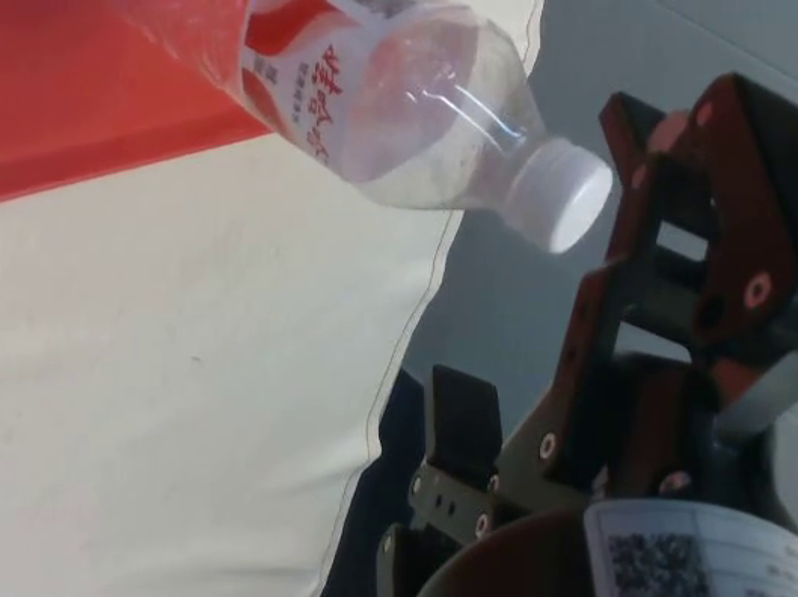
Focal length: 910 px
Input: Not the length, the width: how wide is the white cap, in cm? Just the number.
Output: 2.9
